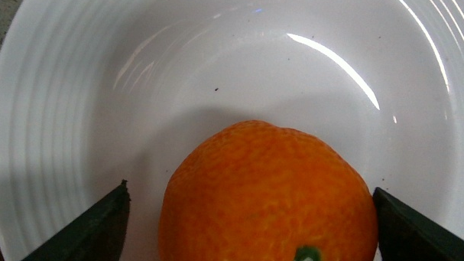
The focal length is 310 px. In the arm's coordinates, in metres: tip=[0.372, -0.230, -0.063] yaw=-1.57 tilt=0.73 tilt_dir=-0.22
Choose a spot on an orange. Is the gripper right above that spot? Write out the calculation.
Orange: pixel (270, 219)
Where the gripper would land: (249, 197)
Error right in the image: about -0.002 m
Error up in the image: about -0.006 m
Image right, in the arm's axes = (cos(yaw), sin(yaw)) = (cos(-1.57), sin(-1.57)) = (0.001, -1.000)
Image up, in the arm's axes = (-sin(yaw), cos(yaw)) = (1.000, 0.001)
Move = error right * image right + error up * image up = -0.002 * (0.001, -1.000) + (-0.006) * (1.000, 0.001) = (-0.006, 0.002) m
Target = tip + move = (0.372, -0.230) + (-0.006, 0.002) = (0.366, -0.228) m
Distance to move = sqrt((-0.006)^2 + 0.002^2) = 0.006 m
Lined up (within 0.02 m)? 0.006 < 0.02, so yes
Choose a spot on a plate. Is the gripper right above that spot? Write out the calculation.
Plate: pixel (75, 92)
Where the gripper would land: (249, 197)
Error right in the image: about -0.060 m
Error up in the image: about 0.034 m
Image right, in the arm's axes = (cos(yaw), sin(yaw)) = (cos(-1.57), sin(-1.57)) = (0.001, -1.000)
Image up, in the arm's axes = (-sin(yaw), cos(yaw)) = (1.000, 0.001)
Move = error right * image right + error up * image up = -0.060 * (0.001, -1.000) + 0.034 * (1.000, 0.001) = (0.034, 0.060) m
Target = tip + move = (0.372, -0.230) + (0.034, 0.060) = (0.406, -0.170) m
Distance to move = sqrt(0.034^2 + 0.060^2) = 0.069 m
Lined up (within 0.02 m)? 0.069 >= 0.02, so no
